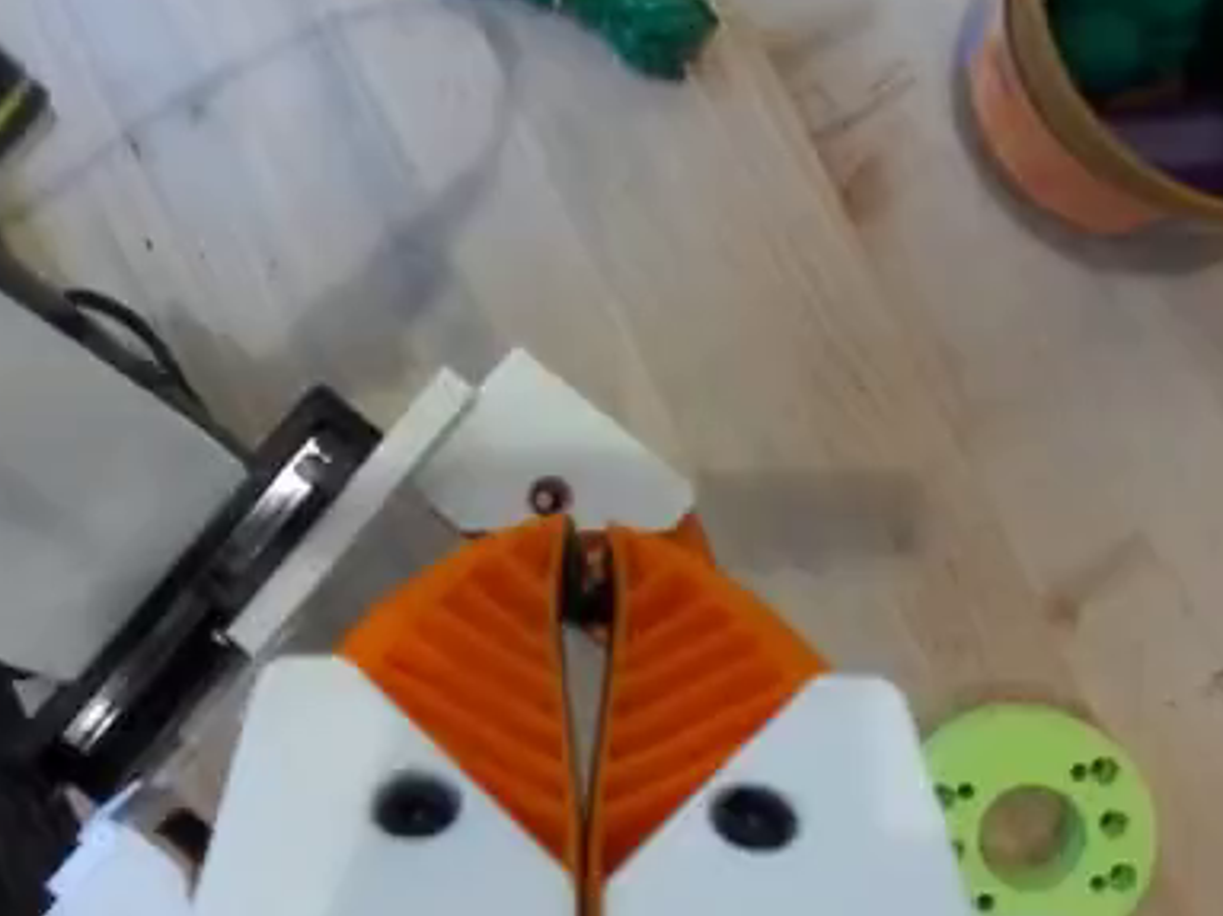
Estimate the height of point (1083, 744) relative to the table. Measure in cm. about 2.0 cm
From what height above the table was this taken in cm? about 42.9 cm
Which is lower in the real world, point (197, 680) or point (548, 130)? point (548, 130)
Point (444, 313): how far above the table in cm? about 0.0 cm
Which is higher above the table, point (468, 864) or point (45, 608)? point (468, 864)
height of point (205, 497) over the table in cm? about 19.5 cm
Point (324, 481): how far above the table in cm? about 19.2 cm
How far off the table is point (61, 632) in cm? about 20.6 cm
